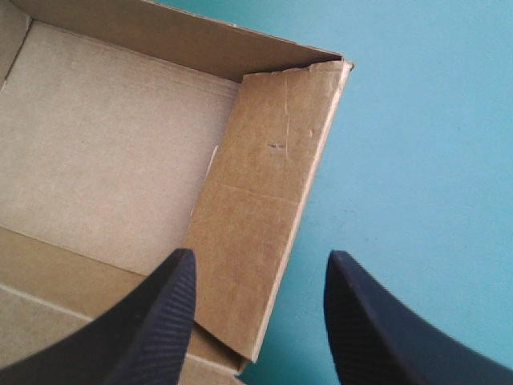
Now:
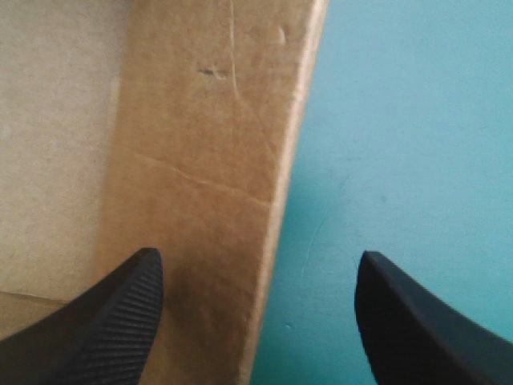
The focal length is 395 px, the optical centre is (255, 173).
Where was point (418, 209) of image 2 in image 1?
[389, 249]
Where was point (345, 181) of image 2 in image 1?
[343, 225]
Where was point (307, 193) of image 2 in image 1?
[317, 230]
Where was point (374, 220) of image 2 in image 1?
[360, 252]
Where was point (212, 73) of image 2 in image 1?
[275, 146]
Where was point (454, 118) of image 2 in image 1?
[414, 193]
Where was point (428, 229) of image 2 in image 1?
[395, 263]
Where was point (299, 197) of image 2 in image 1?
[312, 232]
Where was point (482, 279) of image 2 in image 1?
[431, 303]
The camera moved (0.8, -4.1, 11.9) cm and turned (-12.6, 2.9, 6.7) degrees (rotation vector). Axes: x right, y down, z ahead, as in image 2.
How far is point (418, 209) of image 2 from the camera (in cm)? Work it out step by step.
In image 1: (389, 249)
Lens distortion: small
With the camera's turn undone = (389, 249) rotated by (12.6, -2.9, -6.7) degrees = (368, 146)
Disparity in y = 146 - 209 = -63 px
Pixels from centre = 146 - 173 = -27 px
Depth = (focal length * move down - pixels from centre * move ahead) / disparity = (395 * (-4.1) - (-27) * 11.9) / (-63) = (-1619.5 - (-321.3)) / (-63) = -1298.2 / (-63) = 20.6 cm
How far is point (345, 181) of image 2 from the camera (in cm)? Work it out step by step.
In image 1: (343, 225)
Lens distortion: small
With the camera's turn undone = (343, 225) rotated by (12.6, -2.9, -6.7) degrees = (322, 128)
Disparity in y = 128 - 181 = -53 px
Pixels from centre = 128 - 173 = -45 px
Depth = (focal length * move down - pixels from centre * move ahead) / disparity = (395 * (-4.1) - (-45) * 11.9) / (-53) = (-1619.5 - (-535.5)) / (-53) = -1084 / (-53) = 20.5 cm
